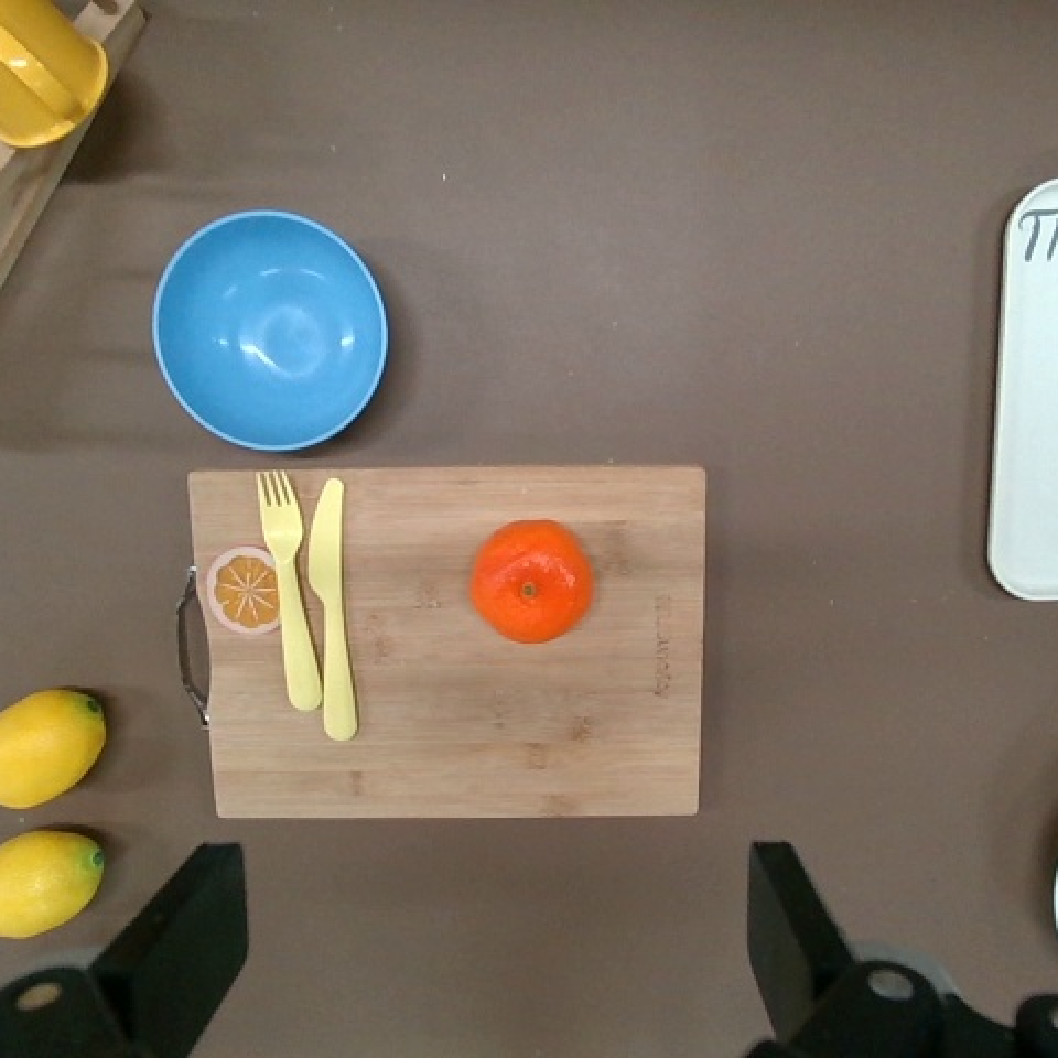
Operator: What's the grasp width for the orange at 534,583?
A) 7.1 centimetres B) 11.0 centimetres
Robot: A
